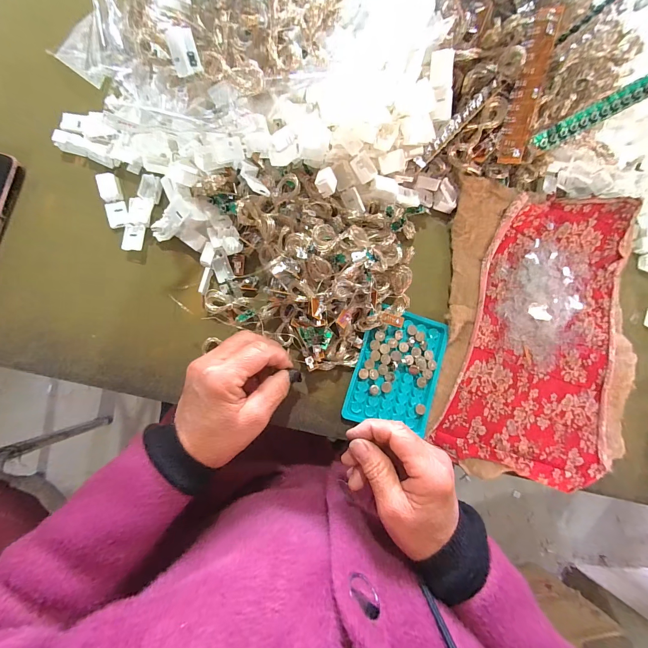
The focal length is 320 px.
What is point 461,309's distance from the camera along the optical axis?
0.356m

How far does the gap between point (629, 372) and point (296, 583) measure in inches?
16.36

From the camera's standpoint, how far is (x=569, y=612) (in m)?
0.845

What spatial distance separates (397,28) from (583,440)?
480 millimetres

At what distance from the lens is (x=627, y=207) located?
375 mm

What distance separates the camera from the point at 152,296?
1.070 ft

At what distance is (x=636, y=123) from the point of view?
376 mm

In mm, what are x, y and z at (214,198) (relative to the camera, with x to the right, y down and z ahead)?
(-109, -125, 316)

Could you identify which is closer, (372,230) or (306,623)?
(306,623)

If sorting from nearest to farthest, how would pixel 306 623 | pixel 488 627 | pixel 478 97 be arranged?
pixel 306 623 → pixel 488 627 → pixel 478 97

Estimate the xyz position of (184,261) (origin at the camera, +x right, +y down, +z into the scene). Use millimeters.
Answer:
(-148, -67, 336)

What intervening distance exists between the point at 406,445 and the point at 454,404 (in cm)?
11.9

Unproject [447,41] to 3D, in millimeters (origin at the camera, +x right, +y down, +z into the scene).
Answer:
(122, -280, 313)

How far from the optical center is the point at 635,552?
1.095 m

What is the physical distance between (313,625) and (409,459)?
12.4 cm

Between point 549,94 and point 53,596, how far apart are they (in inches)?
23.20

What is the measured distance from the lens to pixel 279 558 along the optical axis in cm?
22.3

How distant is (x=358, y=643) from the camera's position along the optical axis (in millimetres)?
178

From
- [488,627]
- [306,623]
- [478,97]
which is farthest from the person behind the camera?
[478,97]

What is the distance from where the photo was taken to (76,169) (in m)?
0.330

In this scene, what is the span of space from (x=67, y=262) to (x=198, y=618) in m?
0.330

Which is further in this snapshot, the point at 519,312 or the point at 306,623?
the point at 519,312
